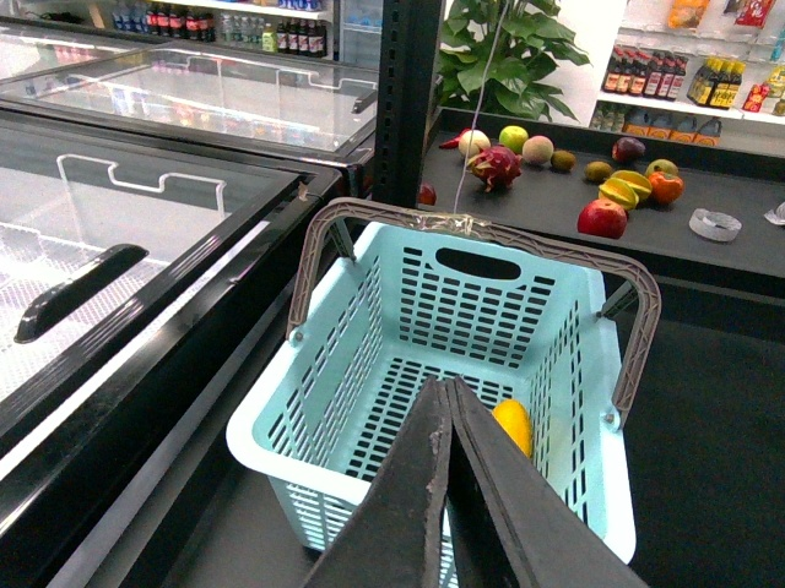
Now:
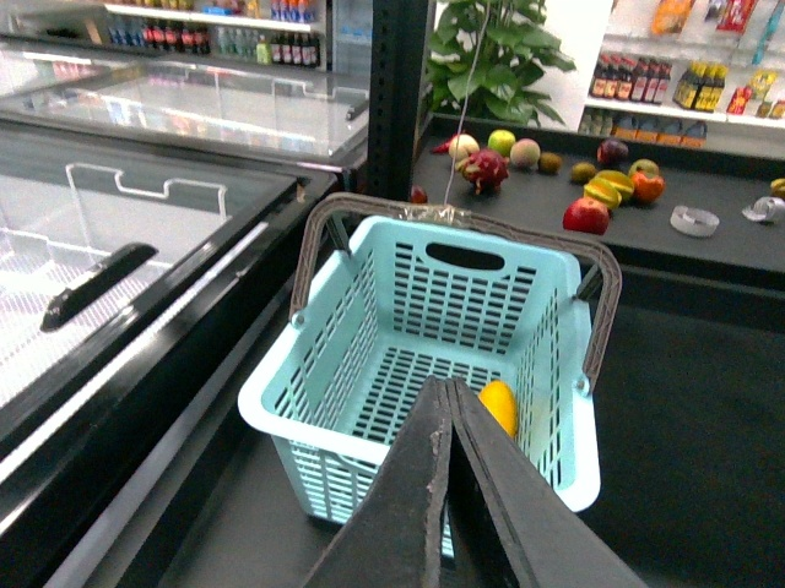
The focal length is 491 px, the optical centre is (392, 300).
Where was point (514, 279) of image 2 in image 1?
[530, 290]
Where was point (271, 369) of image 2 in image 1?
[265, 394]
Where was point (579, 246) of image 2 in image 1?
[614, 264]
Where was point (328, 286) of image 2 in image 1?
[330, 297]
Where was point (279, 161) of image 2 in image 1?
[281, 155]
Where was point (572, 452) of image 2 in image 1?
[601, 497]
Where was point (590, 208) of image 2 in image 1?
[607, 210]
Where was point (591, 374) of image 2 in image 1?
[623, 407]
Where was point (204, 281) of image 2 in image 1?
[197, 285]
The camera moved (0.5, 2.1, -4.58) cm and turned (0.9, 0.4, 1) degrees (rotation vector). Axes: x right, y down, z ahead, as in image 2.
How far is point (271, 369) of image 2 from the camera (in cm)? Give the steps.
Same point in image 1: (265, 394)
Lens distortion: small
With the camera's turn undone = (265, 394) rotated by (-0.9, -0.4, -1) degrees = (263, 404)
Parallax in y = 404 - 369 = 35 px
Pixels from centre = 404 - 300 = 104 px
Depth = (focal length * move down - pixels from centre * move ahead) / parallax = (491 * 2.1 - 104 * (-4.58)) / 35 = (1031.1 - (-476.32)) / 35 = 1507.42 / 35 = 43.1 cm
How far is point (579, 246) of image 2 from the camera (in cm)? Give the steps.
Same point in image 1: (614, 264)
Lens distortion: small
With the camera's turn undone = (614, 264) rotated by (-0.9, -0.4, -1) degrees = (609, 268)
Parallax in x = 609 - 579 = 30 px
Pixels from centre = 609 - 392 = 217 px
Depth = (focal length * move right - pixels from centre * move ahead) / parallax = (491 * 0.5 - 217 * (-4.58)) / 30 = (245.5 - (-993.86)) / 30 = 1239.36 / 30 = 41.3 cm
